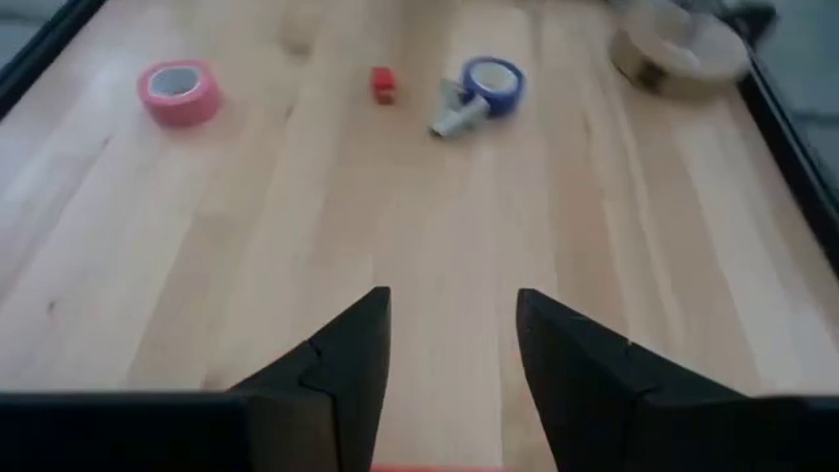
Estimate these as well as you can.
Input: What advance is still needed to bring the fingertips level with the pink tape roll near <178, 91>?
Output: 29.9 cm.
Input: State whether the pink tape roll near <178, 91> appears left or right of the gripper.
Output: Left.
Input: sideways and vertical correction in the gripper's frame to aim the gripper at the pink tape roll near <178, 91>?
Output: Left by 22.2 cm, up by 4.3 cm.
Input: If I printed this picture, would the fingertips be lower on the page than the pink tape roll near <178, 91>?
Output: Yes.
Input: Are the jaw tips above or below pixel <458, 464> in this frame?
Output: Above.
